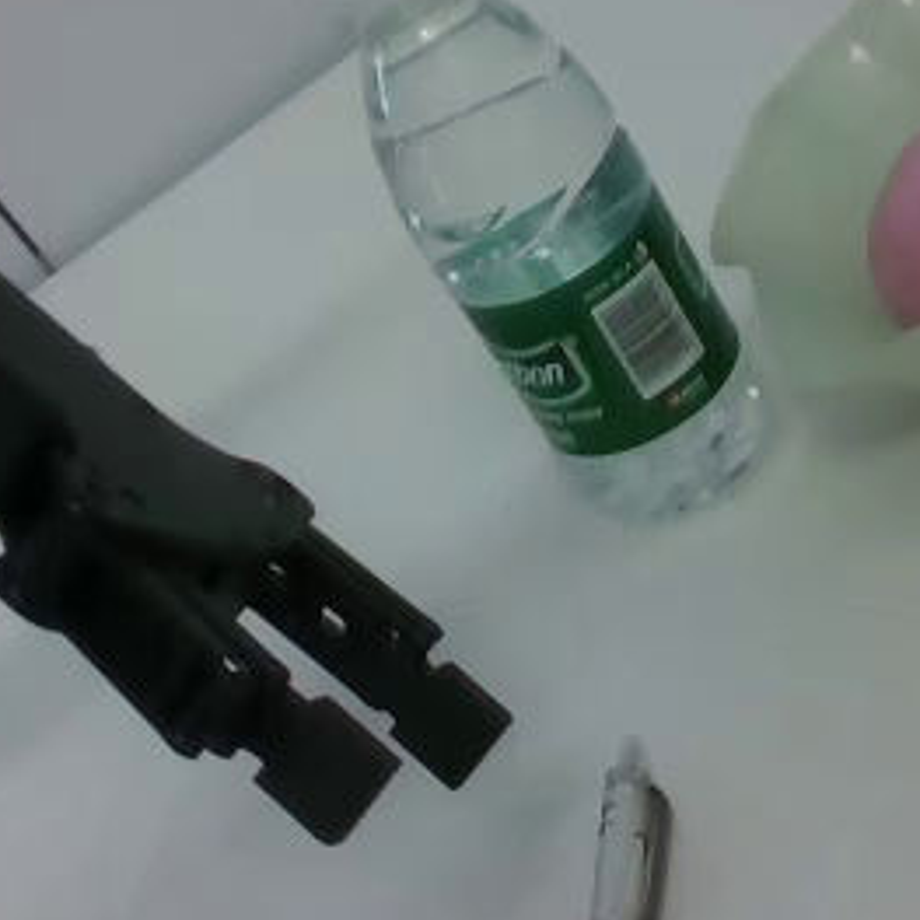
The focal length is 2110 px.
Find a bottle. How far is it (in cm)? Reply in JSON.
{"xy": [554, 246], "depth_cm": 51.4}
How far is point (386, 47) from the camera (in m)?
0.501
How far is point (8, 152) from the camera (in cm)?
90.3
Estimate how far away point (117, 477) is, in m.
0.431
